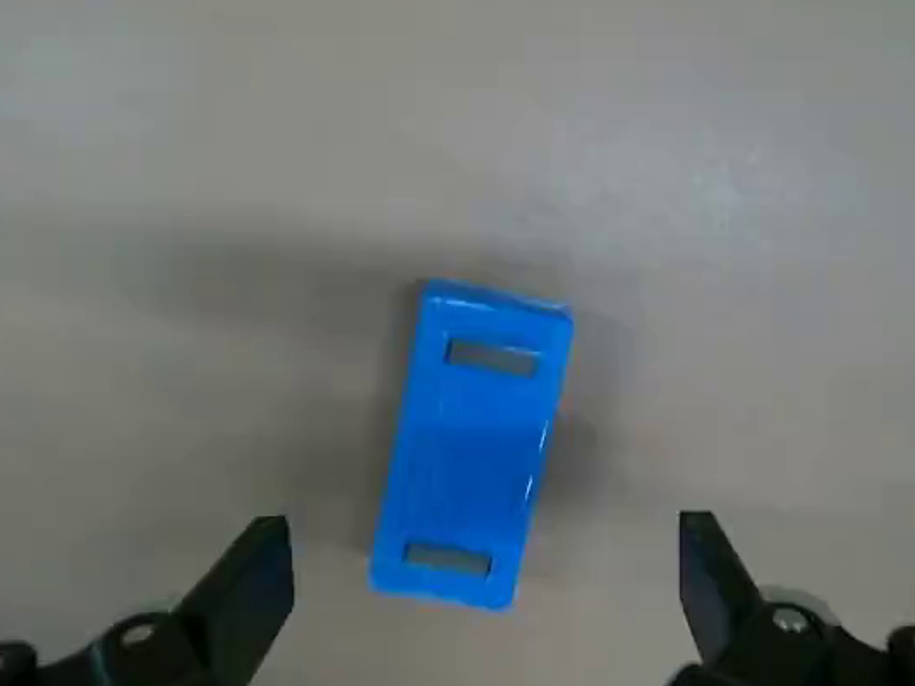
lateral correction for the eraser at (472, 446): Left
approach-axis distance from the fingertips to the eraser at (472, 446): 7 cm
